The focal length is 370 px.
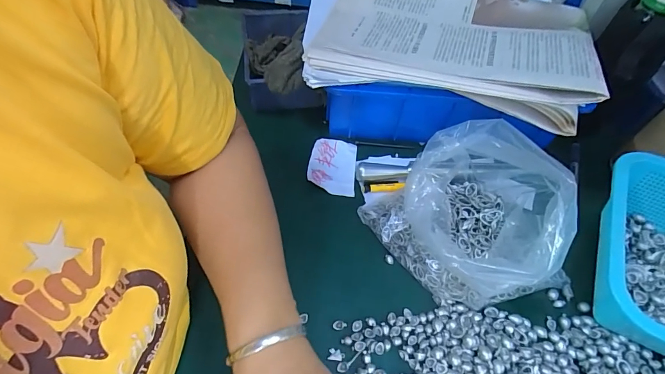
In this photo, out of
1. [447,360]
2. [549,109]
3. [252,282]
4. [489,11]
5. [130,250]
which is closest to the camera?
[130,250]

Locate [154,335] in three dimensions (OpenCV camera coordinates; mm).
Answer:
(-107, 90, 220)

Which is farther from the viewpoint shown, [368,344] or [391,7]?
[391,7]

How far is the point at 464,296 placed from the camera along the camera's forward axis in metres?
0.332

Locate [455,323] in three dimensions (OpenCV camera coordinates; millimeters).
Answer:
(110, 121, 325)

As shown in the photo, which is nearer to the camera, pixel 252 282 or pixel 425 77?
pixel 252 282

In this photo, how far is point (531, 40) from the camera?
0.382 meters

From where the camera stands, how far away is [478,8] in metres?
0.437

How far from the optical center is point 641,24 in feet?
1.176

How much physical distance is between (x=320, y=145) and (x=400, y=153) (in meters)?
0.097

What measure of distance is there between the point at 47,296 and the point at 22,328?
16 mm

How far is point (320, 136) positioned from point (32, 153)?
324 millimetres

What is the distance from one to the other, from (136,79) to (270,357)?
0.599 ft

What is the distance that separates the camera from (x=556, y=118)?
34.4cm

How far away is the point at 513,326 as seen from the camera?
1.065 ft

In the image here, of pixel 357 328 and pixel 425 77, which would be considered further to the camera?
pixel 425 77

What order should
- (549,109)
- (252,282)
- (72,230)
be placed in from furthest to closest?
(549,109) → (252,282) → (72,230)

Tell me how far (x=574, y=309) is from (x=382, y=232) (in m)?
0.190

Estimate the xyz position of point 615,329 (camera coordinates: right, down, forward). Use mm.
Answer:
(253, 127, 326)

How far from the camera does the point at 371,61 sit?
0.370 meters

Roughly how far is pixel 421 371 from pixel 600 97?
11.01 inches

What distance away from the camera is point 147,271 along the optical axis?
0.695ft

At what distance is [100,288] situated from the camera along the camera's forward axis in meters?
0.186
